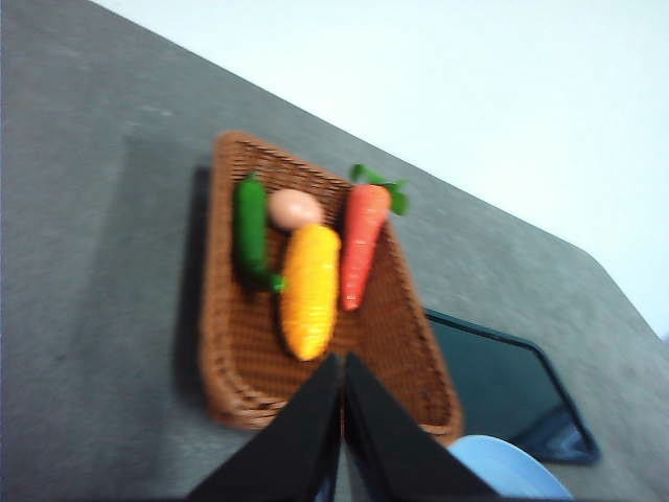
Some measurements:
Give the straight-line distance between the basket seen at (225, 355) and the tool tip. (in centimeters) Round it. 16 centimeters
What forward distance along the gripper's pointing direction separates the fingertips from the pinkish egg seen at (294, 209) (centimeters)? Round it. 33 centimeters
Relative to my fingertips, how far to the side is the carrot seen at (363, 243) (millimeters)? Right: 19 millimeters
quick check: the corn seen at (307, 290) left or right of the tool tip Left
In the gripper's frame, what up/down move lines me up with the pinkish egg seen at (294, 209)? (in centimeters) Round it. Down: 5 centimeters
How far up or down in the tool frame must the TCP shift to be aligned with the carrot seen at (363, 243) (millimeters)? Down: 83 millimeters
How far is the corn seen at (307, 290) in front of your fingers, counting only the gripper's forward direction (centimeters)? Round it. 23 centimeters
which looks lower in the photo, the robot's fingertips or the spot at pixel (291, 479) The spot at pixel (291, 479)
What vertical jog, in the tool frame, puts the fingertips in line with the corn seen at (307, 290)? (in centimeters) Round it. Down: 9 centimeters
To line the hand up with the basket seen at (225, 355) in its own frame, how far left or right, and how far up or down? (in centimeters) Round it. Left: 7 centimeters, down: 8 centimeters
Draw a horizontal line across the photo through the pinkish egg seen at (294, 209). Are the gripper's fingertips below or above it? Below
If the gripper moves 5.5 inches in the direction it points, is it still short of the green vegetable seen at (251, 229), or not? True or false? True
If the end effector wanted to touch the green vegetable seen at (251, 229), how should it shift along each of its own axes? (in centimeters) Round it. Left: 8 centimeters, down: 5 centimeters, forward: 28 centimeters
